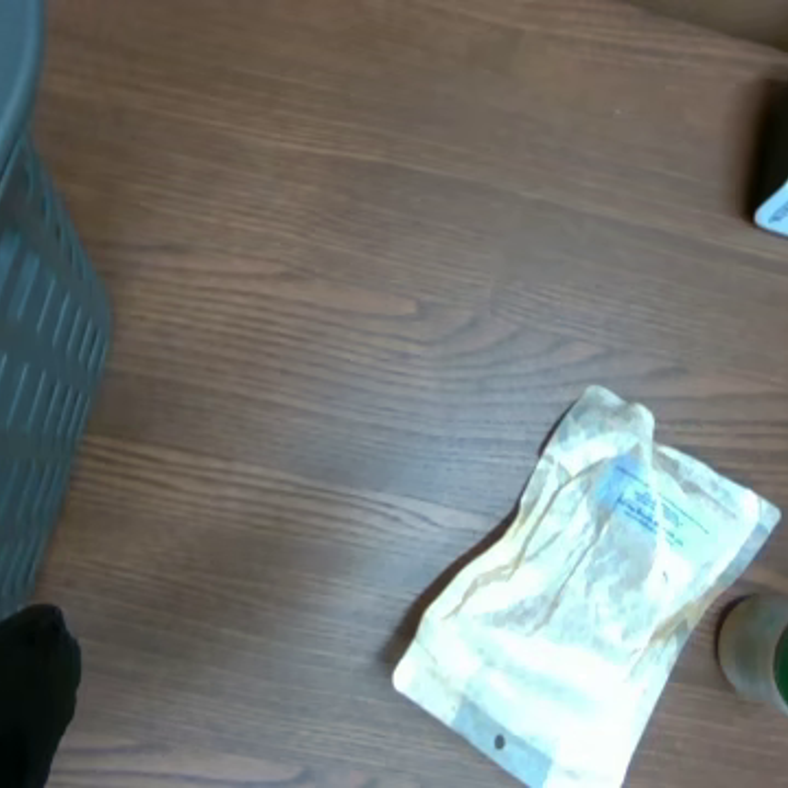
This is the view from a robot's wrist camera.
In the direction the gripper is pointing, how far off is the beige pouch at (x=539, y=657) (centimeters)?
23 centimeters

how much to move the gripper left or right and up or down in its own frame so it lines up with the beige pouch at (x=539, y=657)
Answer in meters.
0.07 meters right, then 0.24 meters down

